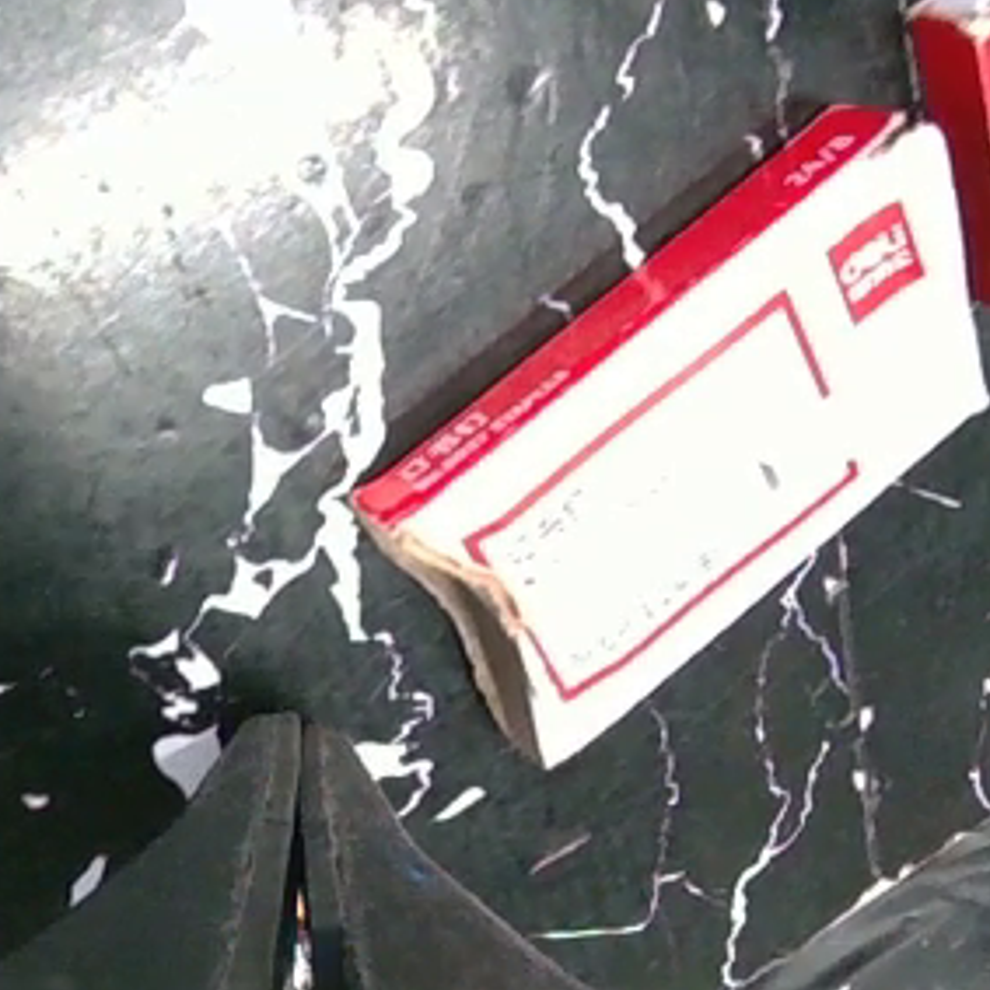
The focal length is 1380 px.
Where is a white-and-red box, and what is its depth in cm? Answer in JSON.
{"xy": [638, 484], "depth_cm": 14.1}
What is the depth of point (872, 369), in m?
0.147
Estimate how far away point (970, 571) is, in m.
0.189
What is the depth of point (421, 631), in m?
0.153
